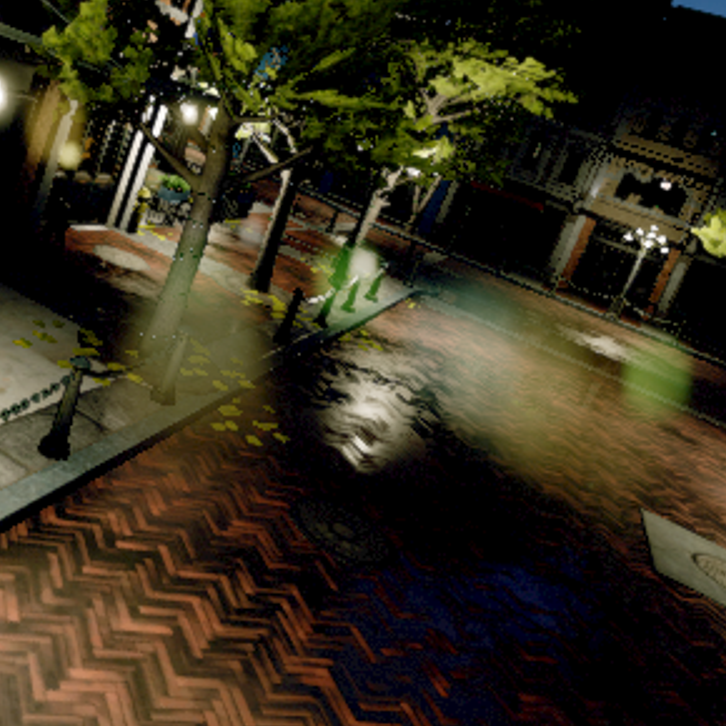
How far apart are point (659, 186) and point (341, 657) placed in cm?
2291

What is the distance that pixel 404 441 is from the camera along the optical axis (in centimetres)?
1106

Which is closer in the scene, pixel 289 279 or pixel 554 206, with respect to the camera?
pixel 289 279

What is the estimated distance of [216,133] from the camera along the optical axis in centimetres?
864

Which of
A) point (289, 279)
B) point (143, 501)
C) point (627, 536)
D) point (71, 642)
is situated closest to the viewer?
point (71, 642)

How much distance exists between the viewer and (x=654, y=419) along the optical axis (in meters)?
18.7

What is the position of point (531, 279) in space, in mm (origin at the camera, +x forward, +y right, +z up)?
(34943, 6639, 3739)

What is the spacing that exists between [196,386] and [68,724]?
4974mm

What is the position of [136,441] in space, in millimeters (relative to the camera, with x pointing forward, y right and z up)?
(7503, -2135, -716)

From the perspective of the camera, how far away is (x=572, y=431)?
49.2ft

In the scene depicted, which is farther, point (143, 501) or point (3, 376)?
point (3, 376)

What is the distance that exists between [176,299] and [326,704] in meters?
4.86

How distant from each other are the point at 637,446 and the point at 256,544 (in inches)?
404

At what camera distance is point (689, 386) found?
24607 millimetres

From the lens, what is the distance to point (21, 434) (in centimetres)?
672

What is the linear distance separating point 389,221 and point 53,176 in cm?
2522

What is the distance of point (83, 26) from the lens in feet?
24.0

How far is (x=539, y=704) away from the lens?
703 centimetres

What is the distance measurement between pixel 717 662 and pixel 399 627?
12.0ft

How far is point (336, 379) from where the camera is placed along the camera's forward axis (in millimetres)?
12313

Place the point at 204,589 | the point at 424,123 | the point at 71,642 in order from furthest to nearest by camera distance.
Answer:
1. the point at 424,123
2. the point at 204,589
3. the point at 71,642

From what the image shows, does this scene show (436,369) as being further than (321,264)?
No

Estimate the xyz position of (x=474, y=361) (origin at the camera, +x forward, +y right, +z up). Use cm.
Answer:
(1706, 207, 18)
